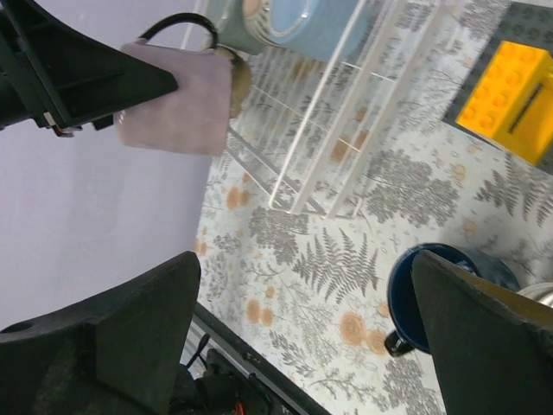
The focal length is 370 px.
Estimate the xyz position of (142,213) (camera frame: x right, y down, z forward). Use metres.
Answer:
(-0.278, 0.014, 0.805)

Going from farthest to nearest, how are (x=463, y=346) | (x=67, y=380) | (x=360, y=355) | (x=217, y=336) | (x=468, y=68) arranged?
1. (x=217, y=336)
2. (x=360, y=355)
3. (x=468, y=68)
4. (x=463, y=346)
5. (x=67, y=380)

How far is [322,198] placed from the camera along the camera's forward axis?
530 mm

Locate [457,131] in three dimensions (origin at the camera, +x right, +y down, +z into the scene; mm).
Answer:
(192, -80, 381)

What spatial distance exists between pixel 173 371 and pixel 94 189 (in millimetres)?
702

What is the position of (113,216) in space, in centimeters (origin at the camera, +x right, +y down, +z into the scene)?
(-32.3, 1.8, 77.3)

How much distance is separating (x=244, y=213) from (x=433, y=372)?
42.1cm

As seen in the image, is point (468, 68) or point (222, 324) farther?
point (222, 324)

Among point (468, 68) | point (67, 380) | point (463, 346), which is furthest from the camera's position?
point (468, 68)

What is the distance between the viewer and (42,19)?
257 millimetres

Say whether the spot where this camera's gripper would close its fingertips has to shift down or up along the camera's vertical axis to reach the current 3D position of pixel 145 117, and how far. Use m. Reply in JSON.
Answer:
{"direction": "up", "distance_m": 0.090}

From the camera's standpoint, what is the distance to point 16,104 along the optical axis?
0.28 m

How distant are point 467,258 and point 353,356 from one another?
0.761 ft

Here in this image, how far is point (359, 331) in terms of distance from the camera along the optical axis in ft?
1.46

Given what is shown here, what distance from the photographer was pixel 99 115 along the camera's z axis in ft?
0.88

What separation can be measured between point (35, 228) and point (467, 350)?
2.533ft

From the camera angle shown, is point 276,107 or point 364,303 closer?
point 364,303

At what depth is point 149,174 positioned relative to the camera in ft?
2.62

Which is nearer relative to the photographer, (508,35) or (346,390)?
(508,35)

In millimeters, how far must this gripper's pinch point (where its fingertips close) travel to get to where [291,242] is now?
426

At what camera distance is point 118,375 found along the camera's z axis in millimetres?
89

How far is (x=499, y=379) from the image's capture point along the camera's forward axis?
77mm

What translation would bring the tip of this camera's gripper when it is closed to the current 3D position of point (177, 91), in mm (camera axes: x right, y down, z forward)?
(-88, -111, 151)

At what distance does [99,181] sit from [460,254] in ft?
2.23

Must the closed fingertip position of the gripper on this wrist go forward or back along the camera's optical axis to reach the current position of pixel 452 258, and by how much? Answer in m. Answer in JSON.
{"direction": "forward", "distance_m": 0.139}

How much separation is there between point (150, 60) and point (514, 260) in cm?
35.1

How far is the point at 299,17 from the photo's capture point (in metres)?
0.41
